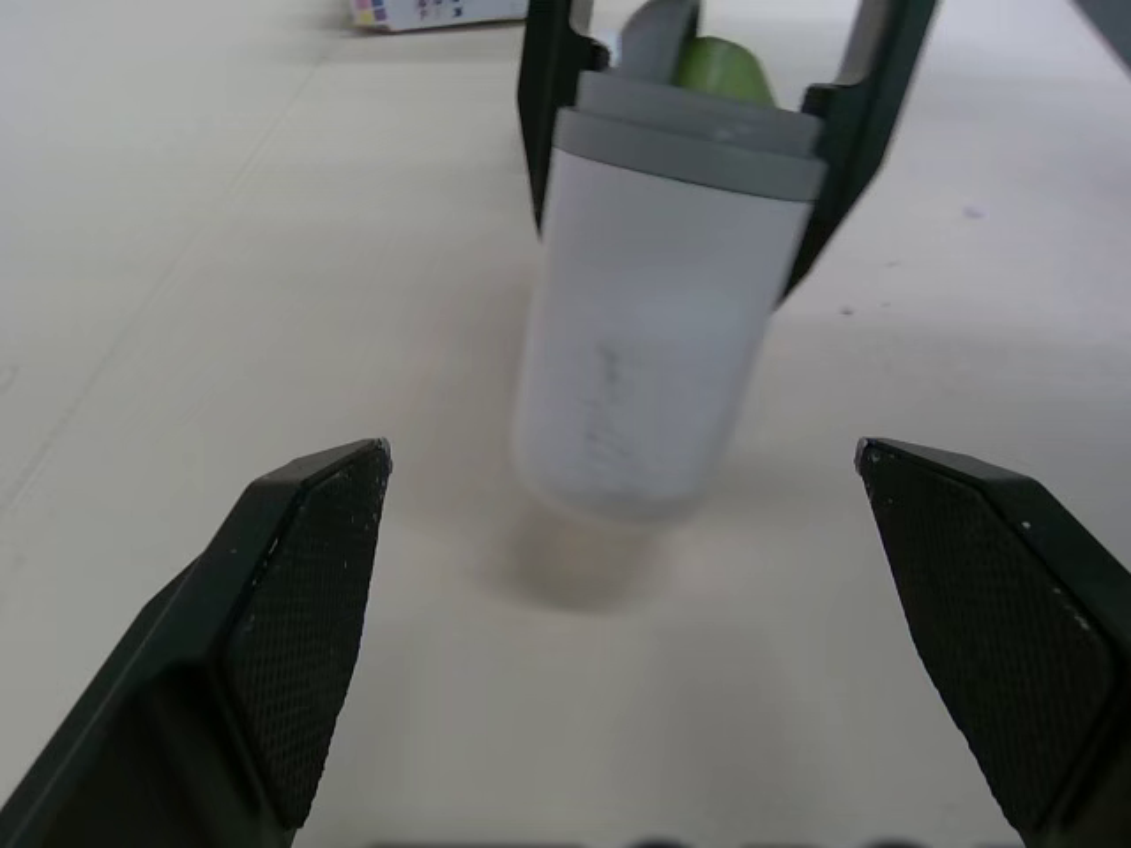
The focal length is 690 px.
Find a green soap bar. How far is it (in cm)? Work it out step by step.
Position in the image: (720, 69)
Opposite edges: (681, 59), (766, 77)
Size in the image = √((766 - 681)² + (77 - 59)²) = 87 px
True size ≈ 1.6 cm
Depth = focal length · true size / size in the image = 690 · 1.6 / 87 = 12.7 cm
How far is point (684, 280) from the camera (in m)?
0.114
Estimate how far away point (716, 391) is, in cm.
12.5
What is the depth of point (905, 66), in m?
0.119
